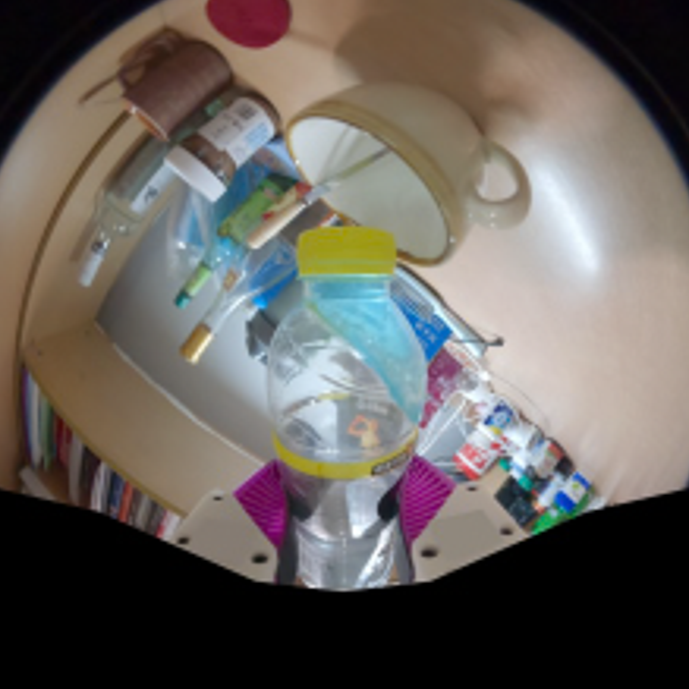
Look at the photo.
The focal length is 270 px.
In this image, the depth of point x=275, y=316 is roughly 0.34 metres.
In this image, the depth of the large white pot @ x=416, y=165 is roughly 0.07 metres.
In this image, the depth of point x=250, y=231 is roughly 0.34 metres.
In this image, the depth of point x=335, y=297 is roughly 0.09 metres.
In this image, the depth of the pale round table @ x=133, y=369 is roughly 0.47 metres.
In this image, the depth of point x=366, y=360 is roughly 0.08 metres.
